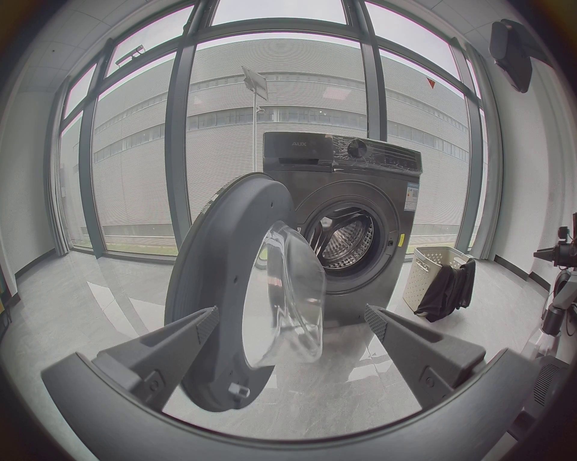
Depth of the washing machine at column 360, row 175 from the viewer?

18.1in.

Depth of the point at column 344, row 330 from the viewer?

26.2in.

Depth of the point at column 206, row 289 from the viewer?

4.7in.

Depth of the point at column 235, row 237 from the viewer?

5.7in.

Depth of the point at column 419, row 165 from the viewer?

17.5in.

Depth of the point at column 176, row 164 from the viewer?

36.2in.

